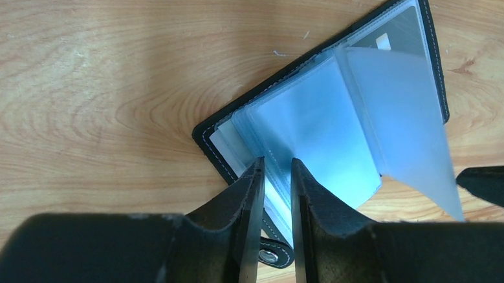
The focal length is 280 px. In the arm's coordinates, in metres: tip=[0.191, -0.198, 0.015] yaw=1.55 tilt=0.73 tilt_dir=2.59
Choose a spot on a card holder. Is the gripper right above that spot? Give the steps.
Card holder: pixel (242, 134)
Going straight down, the gripper lands at: (276, 163)
Offset right in the image ~ -0.017 m
Offset up in the image ~ 0.018 m
Image right, in the arm's axes = (cos(yaw), sin(yaw)) = (cos(1.55), sin(1.55)) = (0.021, 1.000)
Image up, in the arm's axes = (-sin(yaw), cos(yaw)) = (-1.000, 0.021)
Move = offset right * image right + offset up * image up = -0.017 * (0.021, 1.000) + 0.018 * (-1.000, 0.021) = (-0.018, -0.017) m
New position = tip + move = (0.191, -0.198) + (-0.018, -0.017) = (0.173, -0.215) m
Length of the move = sqrt((-0.018)**2 + (-0.017)**2) = 0.025 m
Lined up (within 0.02 m)? 0.025 >= 0.02, so no
